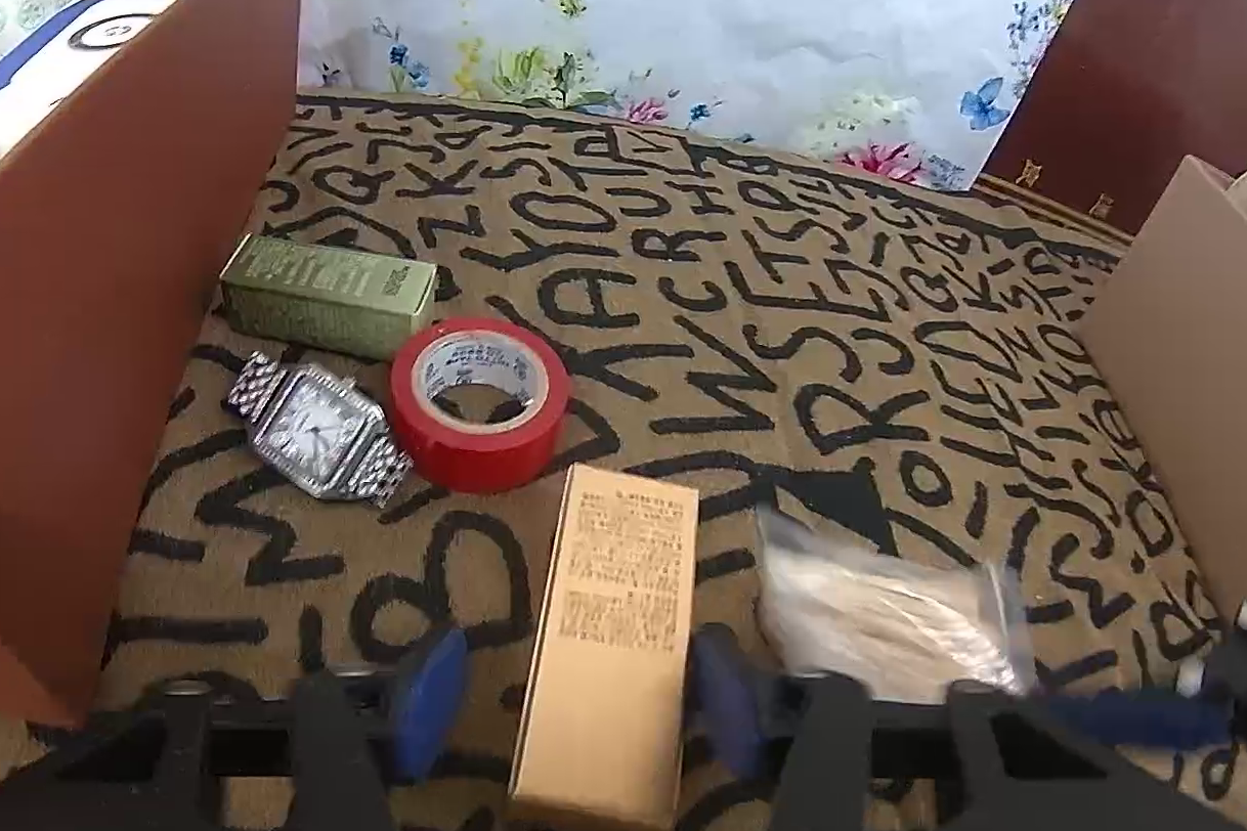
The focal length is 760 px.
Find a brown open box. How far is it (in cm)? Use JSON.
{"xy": [28, 336], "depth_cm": 10.0}
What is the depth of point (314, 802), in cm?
6.7
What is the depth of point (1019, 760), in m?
0.077
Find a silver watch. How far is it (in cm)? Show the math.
Position in the image: (320, 428)
Opposite edges: (283, 475), (355, 383)
Apparent span = √((355 - 283)² + (475 - 383)²) = 117 px
True span ≈ 3.0 cm
Distance = focal length × true span / apparent span = 760 × 3.0 / 117 = 19.5 cm
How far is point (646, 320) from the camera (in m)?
0.256
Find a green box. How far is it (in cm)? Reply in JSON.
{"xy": [331, 295], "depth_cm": 20.1}
